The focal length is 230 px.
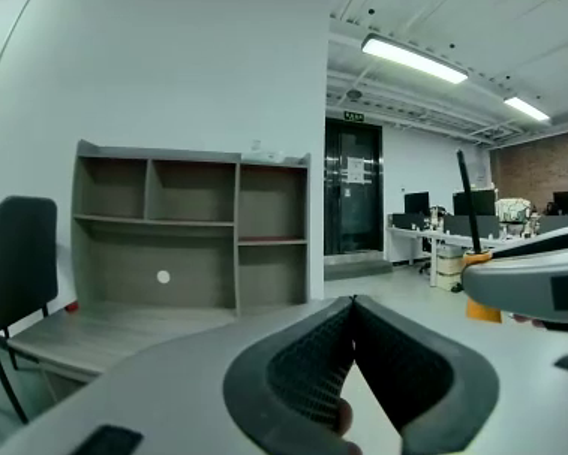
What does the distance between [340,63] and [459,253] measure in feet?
9.507

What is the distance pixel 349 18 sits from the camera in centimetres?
150.3

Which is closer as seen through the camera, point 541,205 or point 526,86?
point 526,86

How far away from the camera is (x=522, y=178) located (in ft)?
9.837

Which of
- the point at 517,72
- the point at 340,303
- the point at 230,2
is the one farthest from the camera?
the point at 517,72

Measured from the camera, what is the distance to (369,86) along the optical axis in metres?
2.416

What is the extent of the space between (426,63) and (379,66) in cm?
87.7

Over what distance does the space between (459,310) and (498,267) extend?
261.7cm

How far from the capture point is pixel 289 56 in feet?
2.886

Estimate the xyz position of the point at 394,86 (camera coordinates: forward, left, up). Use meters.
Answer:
(2.367, -1.397, 1.872)

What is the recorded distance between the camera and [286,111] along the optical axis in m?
0.905

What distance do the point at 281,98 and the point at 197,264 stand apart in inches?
30.28

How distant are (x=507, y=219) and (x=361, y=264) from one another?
2341mm

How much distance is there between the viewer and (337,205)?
3.771m

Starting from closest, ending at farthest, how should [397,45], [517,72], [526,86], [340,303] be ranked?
[340,303] → [397,45] → [517,72] → [526,86]

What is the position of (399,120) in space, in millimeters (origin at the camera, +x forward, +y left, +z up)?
(3257, -1935, 1840)

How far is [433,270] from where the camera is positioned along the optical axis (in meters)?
2.661

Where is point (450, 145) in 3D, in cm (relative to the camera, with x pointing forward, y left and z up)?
(367.7, -343.0, 165.2)

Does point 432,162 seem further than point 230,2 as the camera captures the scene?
Yes

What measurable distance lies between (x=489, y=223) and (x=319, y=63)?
88.61 inches

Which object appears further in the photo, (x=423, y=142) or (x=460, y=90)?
(x=423, y=142)

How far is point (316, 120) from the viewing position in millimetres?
924

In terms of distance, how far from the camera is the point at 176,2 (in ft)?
2.592
